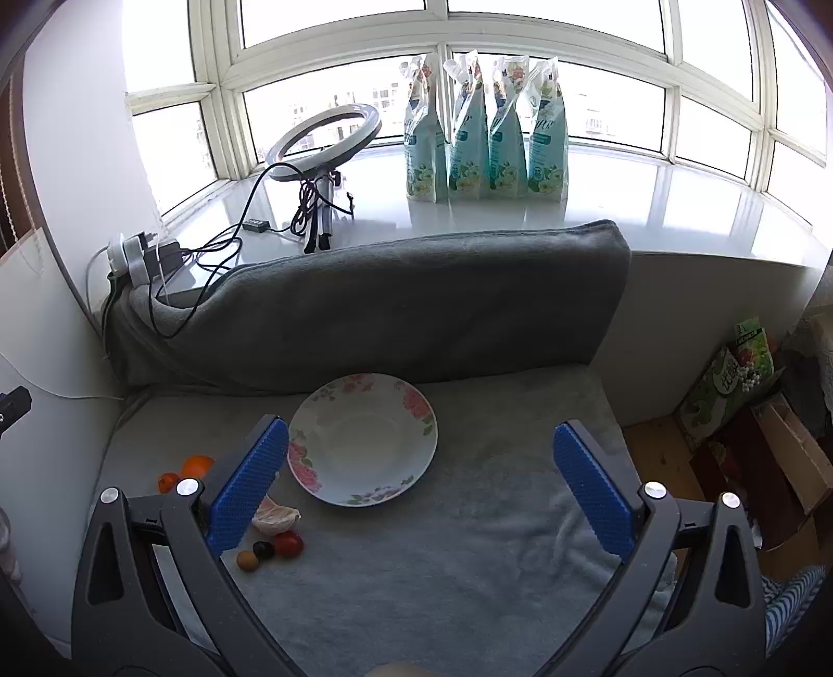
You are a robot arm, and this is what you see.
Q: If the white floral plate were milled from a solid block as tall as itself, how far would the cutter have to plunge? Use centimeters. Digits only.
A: 2.5
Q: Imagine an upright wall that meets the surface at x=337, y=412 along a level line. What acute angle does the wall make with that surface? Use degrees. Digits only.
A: 64
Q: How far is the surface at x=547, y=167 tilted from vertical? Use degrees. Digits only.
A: 4
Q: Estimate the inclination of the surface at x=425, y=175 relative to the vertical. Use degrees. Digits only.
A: 1
